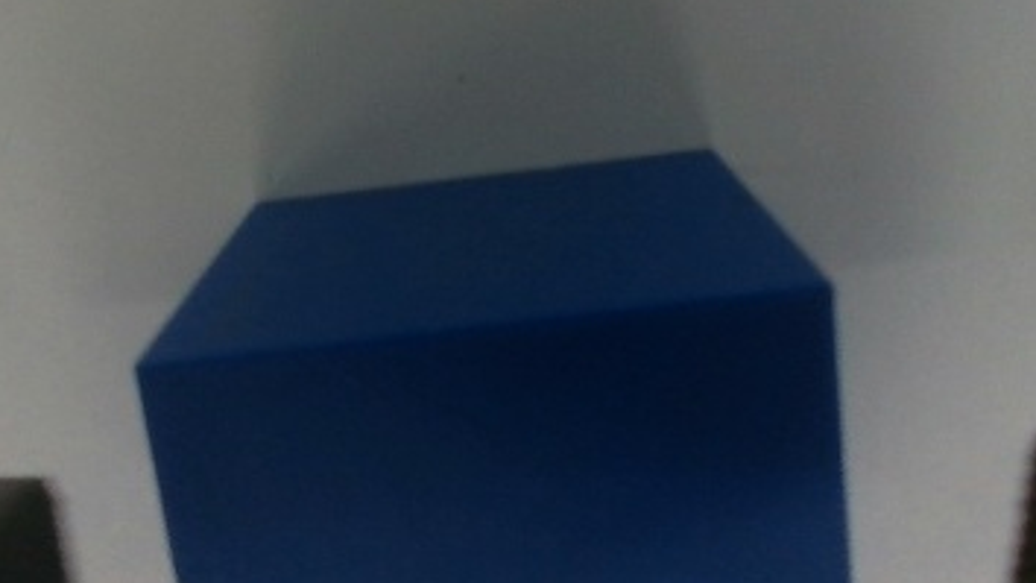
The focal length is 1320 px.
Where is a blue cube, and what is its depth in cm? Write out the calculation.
Location: (490, 376)
Opposite edges: (161, 496), (839, 449)
Span in the image = sqrt((839 - 161)^2 + (496 - 449)^2) = 680 px
True span: about 5.1 cm
Distance from the camera = focal length * true span / span in the image = 1320 * 5.1 / 680 = 9.9 cm
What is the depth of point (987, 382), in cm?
14.9
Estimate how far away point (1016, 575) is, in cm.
12.0
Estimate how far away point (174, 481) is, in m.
0.101
